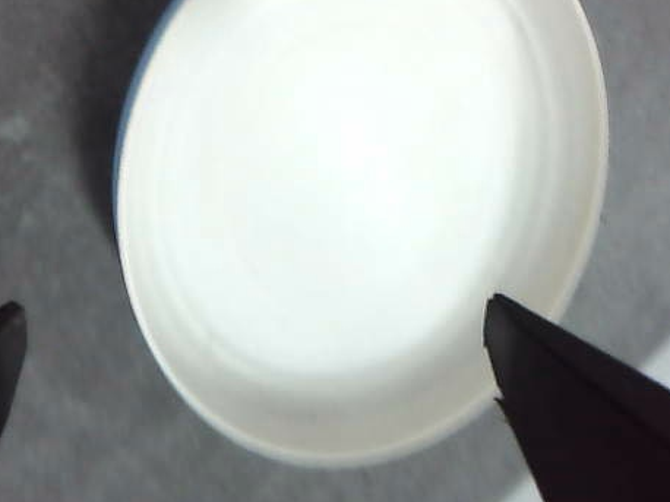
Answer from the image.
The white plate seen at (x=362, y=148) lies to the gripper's right.
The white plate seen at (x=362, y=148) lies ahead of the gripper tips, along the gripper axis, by 13.6 centimeters.
